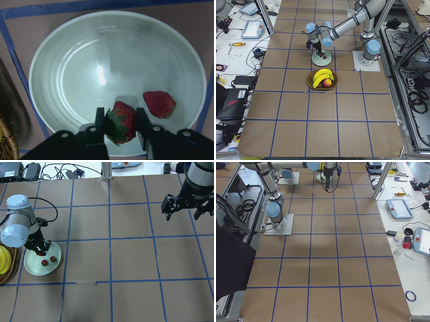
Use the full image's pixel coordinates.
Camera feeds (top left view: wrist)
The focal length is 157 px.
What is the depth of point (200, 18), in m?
0.152
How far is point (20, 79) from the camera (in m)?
0.207
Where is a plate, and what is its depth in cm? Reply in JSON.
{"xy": [66, 83], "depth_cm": 19.4}
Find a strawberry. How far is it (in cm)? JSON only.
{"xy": [123, 124], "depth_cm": 12.9}
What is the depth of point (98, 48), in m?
0.167
